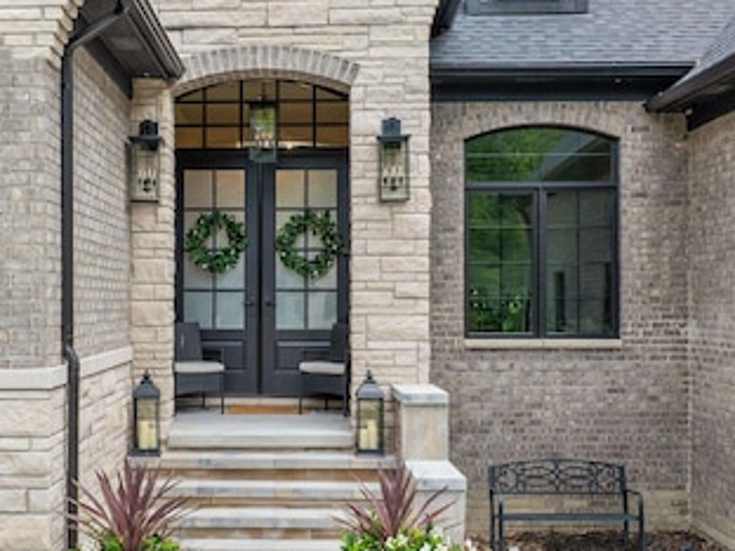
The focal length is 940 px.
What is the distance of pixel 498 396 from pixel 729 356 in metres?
2.15

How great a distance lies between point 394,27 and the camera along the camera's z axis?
797cm

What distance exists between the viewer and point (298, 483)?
6.98m

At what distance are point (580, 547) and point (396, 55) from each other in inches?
192

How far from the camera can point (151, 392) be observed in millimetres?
7090

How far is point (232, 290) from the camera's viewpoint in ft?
30.5

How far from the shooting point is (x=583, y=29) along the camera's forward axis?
10.1 metres

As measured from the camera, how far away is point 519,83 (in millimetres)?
9648

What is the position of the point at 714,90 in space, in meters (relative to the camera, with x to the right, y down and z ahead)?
(3.10, -1.66, 8.85)

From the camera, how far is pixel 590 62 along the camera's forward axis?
9497mm

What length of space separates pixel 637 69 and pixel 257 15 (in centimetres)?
388

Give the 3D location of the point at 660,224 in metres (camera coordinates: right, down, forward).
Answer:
(2.93, -0.51, 9.83)

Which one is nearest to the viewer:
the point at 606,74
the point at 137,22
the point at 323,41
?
the point at 137,22

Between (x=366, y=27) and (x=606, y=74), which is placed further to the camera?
(x=606, y=74)

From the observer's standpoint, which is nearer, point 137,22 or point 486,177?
point 137,22

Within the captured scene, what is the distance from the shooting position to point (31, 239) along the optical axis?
193 inches

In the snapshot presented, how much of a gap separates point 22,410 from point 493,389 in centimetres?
569

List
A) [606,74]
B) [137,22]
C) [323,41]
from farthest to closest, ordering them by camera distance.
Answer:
[606,74]
[323,41]
[137,22]

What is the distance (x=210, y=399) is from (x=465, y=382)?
2566 mm

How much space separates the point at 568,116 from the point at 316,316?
3242mm

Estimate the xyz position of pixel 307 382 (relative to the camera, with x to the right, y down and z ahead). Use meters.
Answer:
(-0.58, 1.03, 8.99)

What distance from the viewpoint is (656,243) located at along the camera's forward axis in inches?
387

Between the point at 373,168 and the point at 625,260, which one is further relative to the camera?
the point at 625,260
